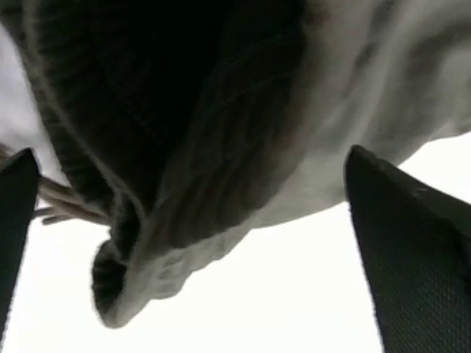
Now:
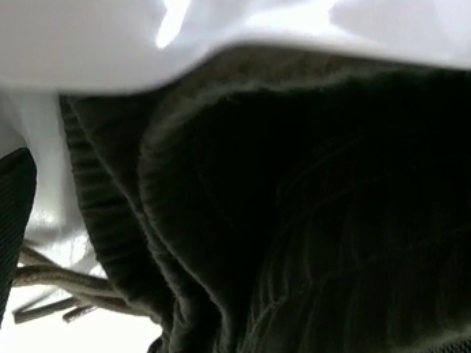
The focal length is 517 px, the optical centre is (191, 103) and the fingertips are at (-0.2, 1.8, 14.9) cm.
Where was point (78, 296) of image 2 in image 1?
[51, 203]
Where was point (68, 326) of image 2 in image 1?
[45, 228]
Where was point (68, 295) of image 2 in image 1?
[46, 203]
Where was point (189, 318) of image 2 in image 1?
[124, 210]
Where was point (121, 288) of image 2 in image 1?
[79, 193]
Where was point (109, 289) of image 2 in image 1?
[71, 195]
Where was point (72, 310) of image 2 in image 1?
[50, 216]
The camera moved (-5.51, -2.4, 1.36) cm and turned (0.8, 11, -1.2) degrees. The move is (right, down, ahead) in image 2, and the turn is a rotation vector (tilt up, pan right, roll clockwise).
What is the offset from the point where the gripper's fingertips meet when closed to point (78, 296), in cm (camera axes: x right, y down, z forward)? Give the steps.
Same point in image 1: (51, 203)
Lens distortion: small
With the camera's turn undone = (51, 203) rotated by (-0.8, -11, 1.2) degrees = (-66, 214)
Parallax in x = -66 - 78 = -144 px
Pixels from centre = -66 - 191 = -257 px
Depth = (focal length × move right - pixels from centre × move ahead) / parallax = (517 × (-5.51) - (-257) × 1.36) / (-144) = (-2848.67 - (-349.52)) / (-144) = -2499.15 / (-144) = 17.4 cm
Right of the camera = (x - centre x) × depth / focal length = (78 - 191) × 17.4 / 517 = -3.8 cm
Down from the camera = (y - centre y) × depth / focal length = (296 - 103) × 17.4 / 517 = 6.5 cm
Offset = (right, down, depth) - fingertips = (-3.8, 6.5, 17.4) - (-0.2, 1.8, 14.9) = (-3.6, 4.7, 2.5) cm
Between the fingers? no
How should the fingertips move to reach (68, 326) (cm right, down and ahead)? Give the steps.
Same point in image 1: (45, 228)
Lens distortion: small
With the camera's turn undone = (45, 228) rotated by (-0.8, -11, 1.2) degrees = (-74, 241)
Parallax in x = -74 - 68 = -142 px
Pixels from centre = -74 - 191 = -265 px
Depth = (focal length × move right - pixels from centre × move ahead) / parallax = (517 × (-5.51) - (-265) × 1.36) / (-142) = (-2848.67 - (-360.4)) / (-142) = -2488.27 / (-142) = 17.5 cm
Right of the camera = (x - centre x) × depth / focal length = (68 - 191) × 17.5 / 517 = -4.2 cm
Down from the camera = (y - centre y) × depth / focal length = (326 - 103) × 17.5 / 517 = 7.5 cm
Offset = (right, down, depth) - fingertips = (-4.2, 7.5, 17.5) - (-0.2, 1.8, 14.9) = (-4.0, 5.7, 2.6) cm
Between the fingers? no
